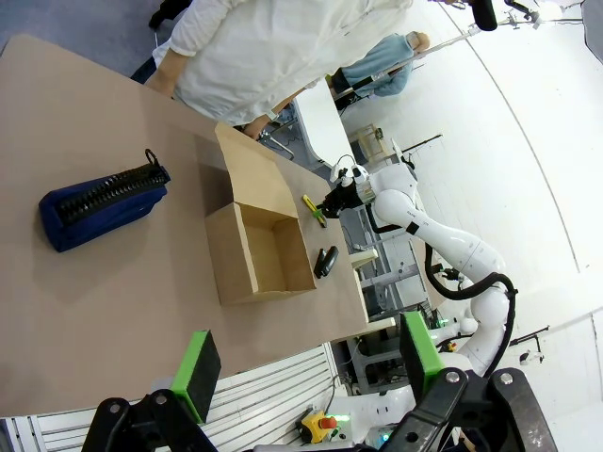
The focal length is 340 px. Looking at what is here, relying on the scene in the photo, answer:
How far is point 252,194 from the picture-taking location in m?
0.70

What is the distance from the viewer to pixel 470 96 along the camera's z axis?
3979 millimetres

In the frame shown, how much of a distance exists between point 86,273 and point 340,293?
82.8cm

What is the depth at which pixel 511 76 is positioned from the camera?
3.67 meters

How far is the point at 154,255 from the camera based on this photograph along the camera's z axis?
1.763 ft

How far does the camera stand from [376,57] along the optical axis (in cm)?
264.4

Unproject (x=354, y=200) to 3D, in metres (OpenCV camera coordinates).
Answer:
(0.161, -0.097, 1.049)

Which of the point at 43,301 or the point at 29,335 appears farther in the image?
the point at 43,301

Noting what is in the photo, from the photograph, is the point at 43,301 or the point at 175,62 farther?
the point at 175,62

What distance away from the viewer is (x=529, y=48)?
351.1 cm

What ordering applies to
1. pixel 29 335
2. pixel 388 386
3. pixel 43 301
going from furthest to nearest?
pixel 388 386 > pixel 43 301 > pixel 29 335

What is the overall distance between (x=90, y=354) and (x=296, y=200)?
778 mm

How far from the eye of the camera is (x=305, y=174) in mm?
1200

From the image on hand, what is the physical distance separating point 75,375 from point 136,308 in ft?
0.49

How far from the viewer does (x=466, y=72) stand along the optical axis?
4009mm

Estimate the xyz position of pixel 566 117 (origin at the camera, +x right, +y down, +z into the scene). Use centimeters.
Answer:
(338.0, -146.2, 326.4)

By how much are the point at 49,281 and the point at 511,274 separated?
170.24 inches
